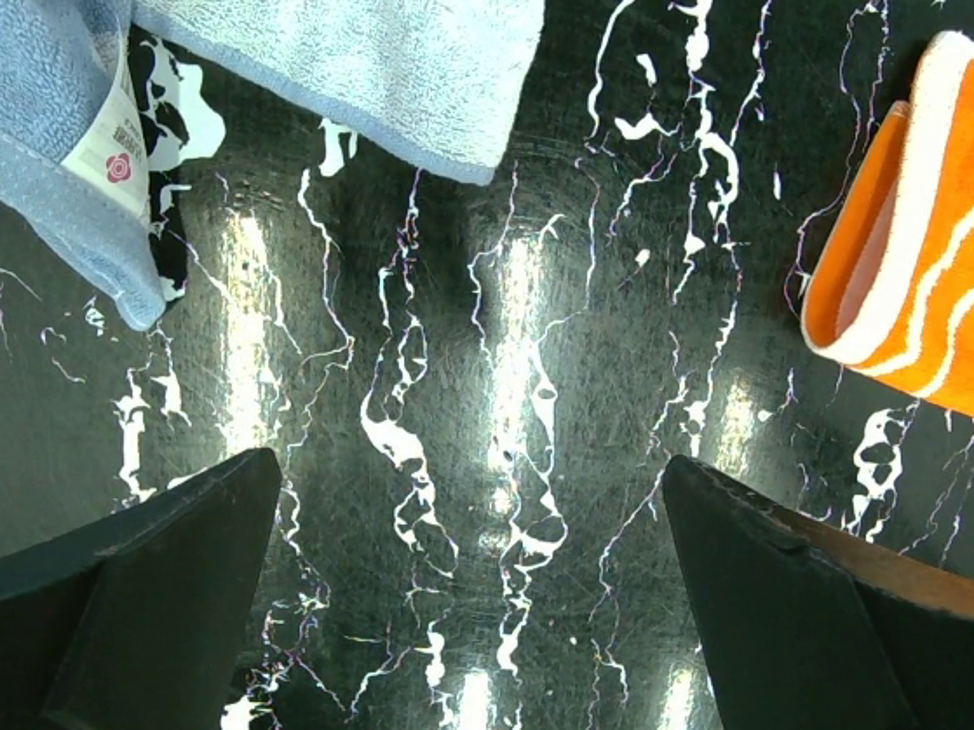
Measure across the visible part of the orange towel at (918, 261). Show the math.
Actual size ≈ 12.5 cm
Opposite edges: (918, 70), (918, 396)
Size in the image = 396 − 70 = 326 px
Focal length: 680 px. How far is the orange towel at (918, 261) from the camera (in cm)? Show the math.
Depth = focal length × actual size ÷ size in the image = 680 × 12.5 ÷ 326 = 26.1 cm
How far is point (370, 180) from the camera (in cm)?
24.4
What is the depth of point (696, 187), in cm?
26.0
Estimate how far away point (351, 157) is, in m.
0.241
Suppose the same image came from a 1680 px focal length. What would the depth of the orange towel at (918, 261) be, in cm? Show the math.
Depth = focal length × actual size ÷ size in the image = 1680 × 12.5 ÷ 326 = 64.4 cm
